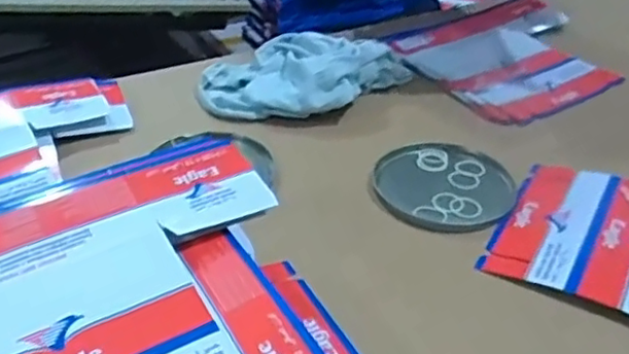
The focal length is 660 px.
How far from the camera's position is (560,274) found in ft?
2.250

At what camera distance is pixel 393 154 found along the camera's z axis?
2.845 feet

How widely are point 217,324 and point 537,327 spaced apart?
35.4cm

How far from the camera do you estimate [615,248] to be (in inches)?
28.47

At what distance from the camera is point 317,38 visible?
98.6 centimetres

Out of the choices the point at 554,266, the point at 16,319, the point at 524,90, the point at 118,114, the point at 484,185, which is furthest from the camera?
the point at 524,90

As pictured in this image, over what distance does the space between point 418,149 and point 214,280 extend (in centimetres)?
40.7

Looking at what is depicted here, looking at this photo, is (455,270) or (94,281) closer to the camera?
(94,281)

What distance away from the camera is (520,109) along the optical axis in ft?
3.164

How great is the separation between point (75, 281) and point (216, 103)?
1.476 ft

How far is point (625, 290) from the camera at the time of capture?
2.194 feet

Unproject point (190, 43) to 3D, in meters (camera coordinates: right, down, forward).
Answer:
(-0.528, -0.556, 2.725)

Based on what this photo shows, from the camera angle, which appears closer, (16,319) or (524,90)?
(16,319)

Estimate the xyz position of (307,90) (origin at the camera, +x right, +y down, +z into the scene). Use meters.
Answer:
(-0.015, -0.119, 0.912)

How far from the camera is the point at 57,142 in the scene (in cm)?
84.6

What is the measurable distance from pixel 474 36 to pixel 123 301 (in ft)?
2.645

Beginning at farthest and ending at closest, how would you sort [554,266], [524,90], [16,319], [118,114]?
1. [524,90]
2. [118,114]
3. [554,266]
4. [16,319]

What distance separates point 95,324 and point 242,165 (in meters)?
0.221

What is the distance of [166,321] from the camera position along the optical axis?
0.517m

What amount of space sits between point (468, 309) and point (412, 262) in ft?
0.260

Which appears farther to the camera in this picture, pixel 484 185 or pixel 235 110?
pixel 235 110

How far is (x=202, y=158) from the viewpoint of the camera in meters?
0.643

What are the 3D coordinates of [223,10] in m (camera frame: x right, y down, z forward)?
(-0.310, -0.548, 2.168)
